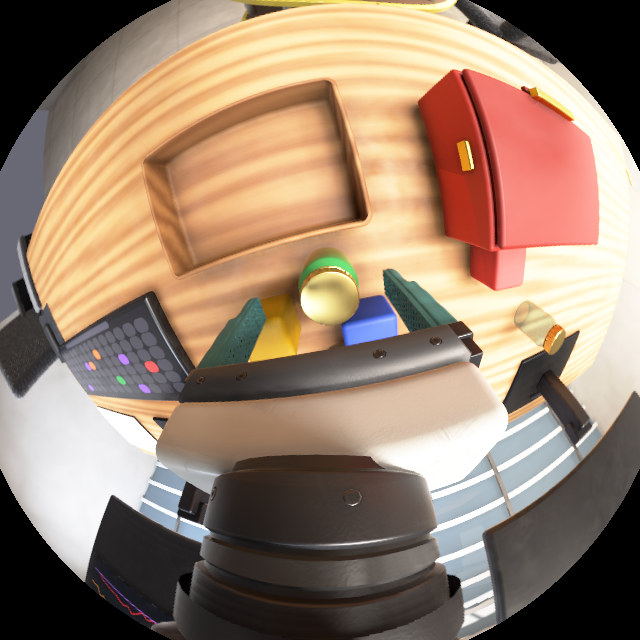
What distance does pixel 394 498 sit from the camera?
2.8cm

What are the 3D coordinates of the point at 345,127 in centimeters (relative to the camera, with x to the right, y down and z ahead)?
(2.2, -16.7, 13.0)

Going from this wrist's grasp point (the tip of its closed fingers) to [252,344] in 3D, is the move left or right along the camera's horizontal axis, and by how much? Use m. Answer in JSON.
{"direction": "left", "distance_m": 0.053}

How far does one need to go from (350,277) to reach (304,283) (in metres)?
0.04

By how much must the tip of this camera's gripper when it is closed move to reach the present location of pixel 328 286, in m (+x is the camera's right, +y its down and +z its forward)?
(0.005, -0.004, -0.023)

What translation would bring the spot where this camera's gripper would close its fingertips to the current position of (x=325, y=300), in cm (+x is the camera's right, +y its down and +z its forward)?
(0.3, 0.6, -1.8)

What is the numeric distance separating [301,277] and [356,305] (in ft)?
0.18

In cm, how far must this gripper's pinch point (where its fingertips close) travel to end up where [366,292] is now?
9.4

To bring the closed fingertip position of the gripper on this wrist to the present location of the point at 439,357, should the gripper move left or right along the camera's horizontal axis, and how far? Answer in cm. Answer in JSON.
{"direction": "right", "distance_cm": 3.6}

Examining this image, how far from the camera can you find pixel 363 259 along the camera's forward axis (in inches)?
9.39

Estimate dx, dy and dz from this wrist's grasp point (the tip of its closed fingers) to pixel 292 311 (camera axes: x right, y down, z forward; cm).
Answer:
(-3.3, 1.2, 6.2)

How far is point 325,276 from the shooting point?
0.16 m

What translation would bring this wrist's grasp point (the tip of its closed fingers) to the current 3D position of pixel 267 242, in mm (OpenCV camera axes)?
(-53, -54, 10)

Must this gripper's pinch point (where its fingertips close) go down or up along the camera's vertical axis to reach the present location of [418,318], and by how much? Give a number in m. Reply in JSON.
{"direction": "down", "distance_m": 0.021}

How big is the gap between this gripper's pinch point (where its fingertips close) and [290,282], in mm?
82

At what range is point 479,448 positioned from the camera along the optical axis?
0.04 m

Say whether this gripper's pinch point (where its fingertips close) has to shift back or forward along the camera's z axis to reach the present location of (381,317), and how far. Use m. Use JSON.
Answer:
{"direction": "forward", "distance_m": 0.026}

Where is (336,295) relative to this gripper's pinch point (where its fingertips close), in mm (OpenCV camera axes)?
(11, 3, -20)

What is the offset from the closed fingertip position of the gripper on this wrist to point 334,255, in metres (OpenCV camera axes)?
(0.012, -0.037, 0.004)

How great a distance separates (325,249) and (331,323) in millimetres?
86
